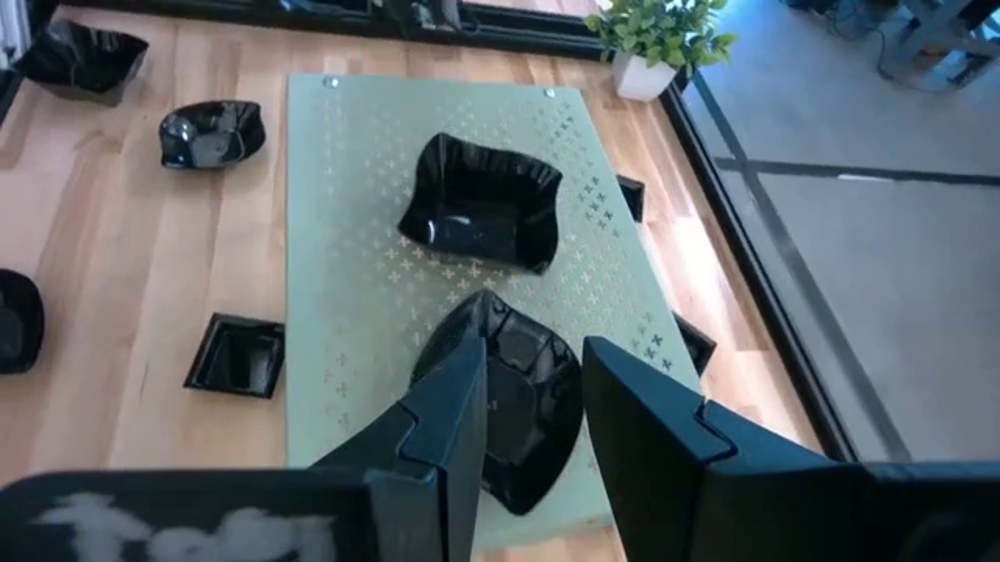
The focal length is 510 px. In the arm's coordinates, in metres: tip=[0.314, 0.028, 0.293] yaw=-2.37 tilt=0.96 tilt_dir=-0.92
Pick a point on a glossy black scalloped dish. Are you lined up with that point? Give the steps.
Glossy black scalloped dish: at (480, 213)
Where the gripper would land if lowered vertically: (438, 541)
Gap right in the picture ~ 0.003 m
Gap up in the picture ~ 0.174 m
Picture right, in the arm's axes = (cos(yaw), sin(yaw)) = (cos(-2.37), sin(-2.37)) = (-0.717, -0.697)
Picture up, in the arm's axes = (-sin(yaw), cos(yaw)) = (0.697, -0.717)
Move = gap right * picture right + gap up * picture up = 0.003 * (-0.717, -0.697) + 0.174 * (0.697, -0.717) = (0.119, -0.127) m
Goal = tip + move = (0.314, 0.028) + (0.119, -0.127) = (0.433, -0.099) m
Distance to move = sqrt(0.119**2 + (-0.127)**2) = 0.174 m
Lined up (within 0.02 m)? 0.174 >= 0.02, so no
